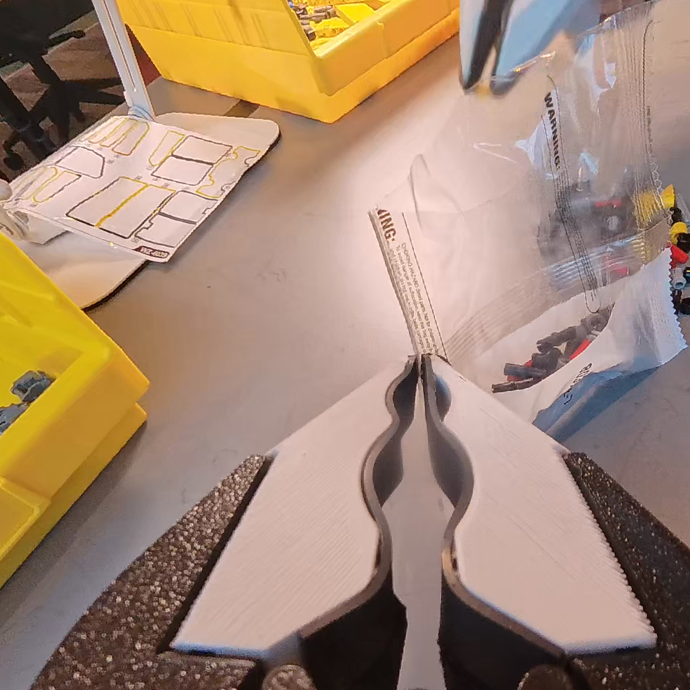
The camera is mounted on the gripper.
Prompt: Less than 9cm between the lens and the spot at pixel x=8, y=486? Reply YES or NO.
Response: NO

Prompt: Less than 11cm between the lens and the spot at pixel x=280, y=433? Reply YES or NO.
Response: NO

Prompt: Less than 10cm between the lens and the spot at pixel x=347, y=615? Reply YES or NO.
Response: YES

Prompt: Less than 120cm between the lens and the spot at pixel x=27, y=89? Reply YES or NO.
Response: NO

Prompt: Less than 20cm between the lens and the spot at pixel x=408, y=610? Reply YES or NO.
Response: YES

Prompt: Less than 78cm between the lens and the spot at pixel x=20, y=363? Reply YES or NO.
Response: YES

